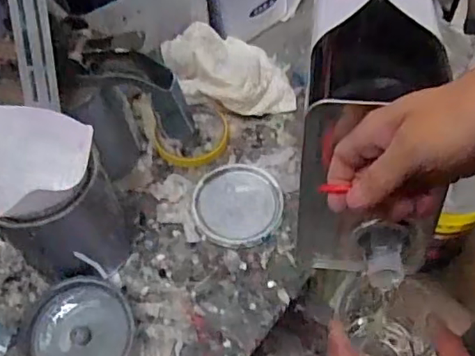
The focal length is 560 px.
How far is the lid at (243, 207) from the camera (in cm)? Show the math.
Endpoints: (191, 205), (284, 205)
True span ~ 9.9 cm
Span in pixels = 284 - 191 = 93 px
Distance = focal length * true span / span in pixels = 560 * 9.9 / 93 = 59.6 cm
